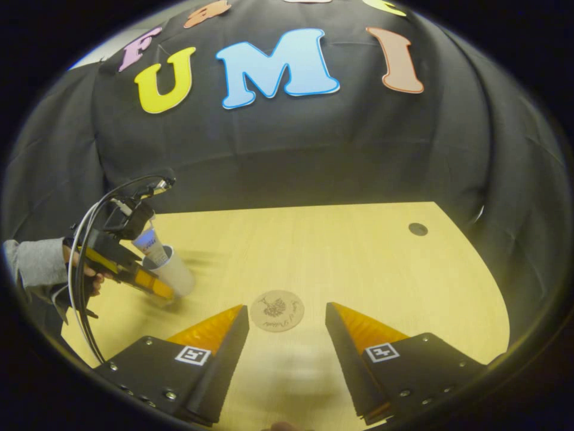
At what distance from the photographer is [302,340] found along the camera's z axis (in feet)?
0.79

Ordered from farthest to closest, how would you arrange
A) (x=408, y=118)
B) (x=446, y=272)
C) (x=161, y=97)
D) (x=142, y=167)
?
(x=142, y=167), (x=161, y=97), (x=408, y=118), (x=446, y=272)

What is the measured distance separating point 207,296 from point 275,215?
330 mm

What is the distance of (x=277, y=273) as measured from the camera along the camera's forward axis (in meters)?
0.38

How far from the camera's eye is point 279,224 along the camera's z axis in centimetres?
53.0

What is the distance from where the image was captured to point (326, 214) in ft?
1.80

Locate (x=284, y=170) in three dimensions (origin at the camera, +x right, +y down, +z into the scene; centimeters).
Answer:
(-0.7, -16.3, 60.8)

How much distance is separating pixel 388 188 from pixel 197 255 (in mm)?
624

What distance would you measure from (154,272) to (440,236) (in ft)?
2.13

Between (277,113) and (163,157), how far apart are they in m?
0.49

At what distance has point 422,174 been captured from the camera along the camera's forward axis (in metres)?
0.53

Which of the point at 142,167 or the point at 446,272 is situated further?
the point at 142,167

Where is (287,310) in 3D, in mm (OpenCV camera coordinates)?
(1, 185, 294)

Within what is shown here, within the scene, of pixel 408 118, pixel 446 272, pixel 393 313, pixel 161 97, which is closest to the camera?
pixel 393 313

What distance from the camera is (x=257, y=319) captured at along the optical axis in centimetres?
28.1

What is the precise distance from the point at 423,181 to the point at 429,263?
1.219 feet

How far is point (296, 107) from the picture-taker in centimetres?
48.6

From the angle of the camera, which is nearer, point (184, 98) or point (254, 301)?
point (254, 301)

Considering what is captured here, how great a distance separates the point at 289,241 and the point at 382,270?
0.23 m

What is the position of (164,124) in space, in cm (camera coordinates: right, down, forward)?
(-47.7, -40.4, 55.7)

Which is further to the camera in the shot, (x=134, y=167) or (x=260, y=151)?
(x=134, y=167)

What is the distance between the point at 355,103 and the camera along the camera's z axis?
0.45 metres

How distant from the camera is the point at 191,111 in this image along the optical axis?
52.9cm
